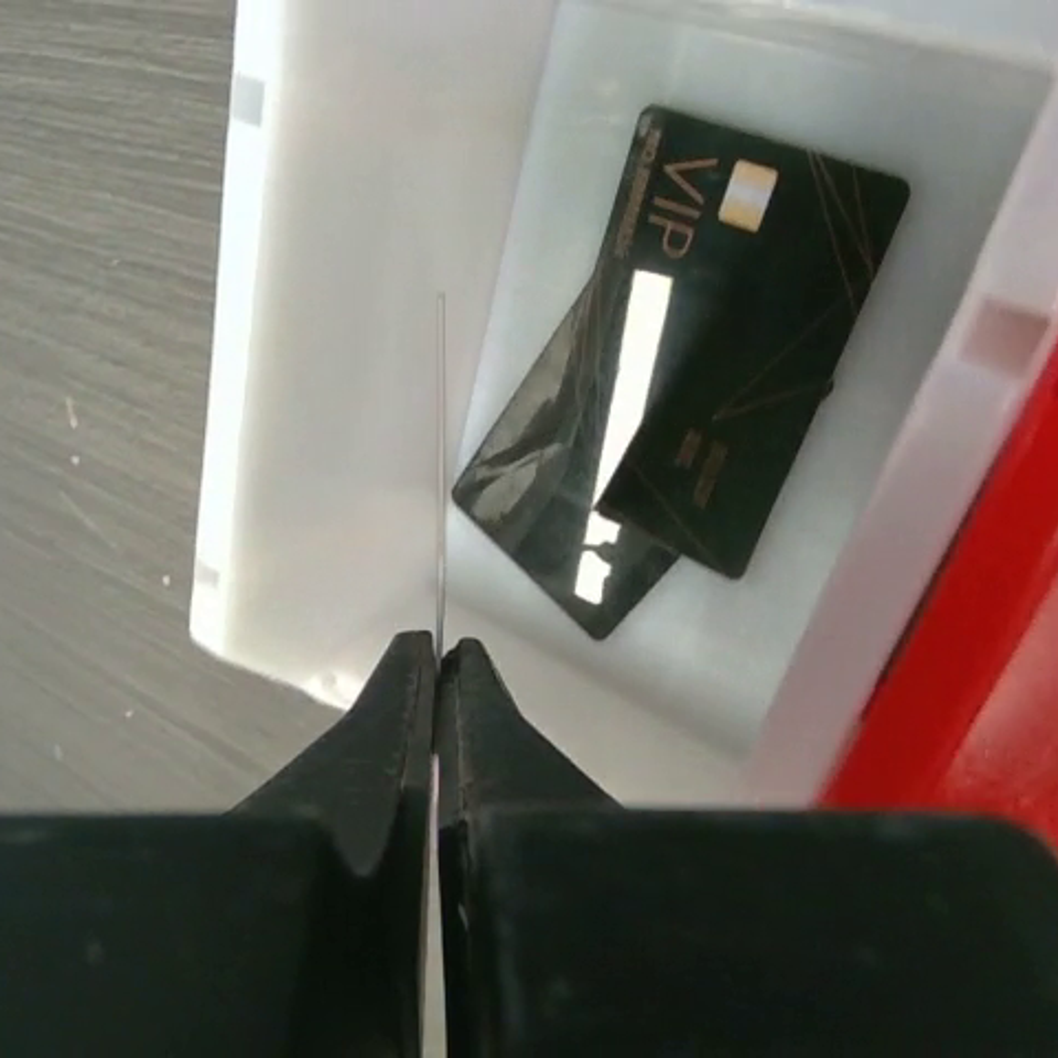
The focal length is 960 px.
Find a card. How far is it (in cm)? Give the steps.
Position in the image: (715, 446)
Opposite edges: (668, 542), (845, 163)
Apparent span = sqrt((845 - 668)^2 + (542 - 163)^2) = 418 px
Physical span ≈ 8.2 cm
Distance = focal length * physical span / apparent span = 960 * 8.2 / 418 = 18.8 cm
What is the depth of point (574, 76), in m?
0.191
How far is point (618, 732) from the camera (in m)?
0.233
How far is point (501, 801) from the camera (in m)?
0.083
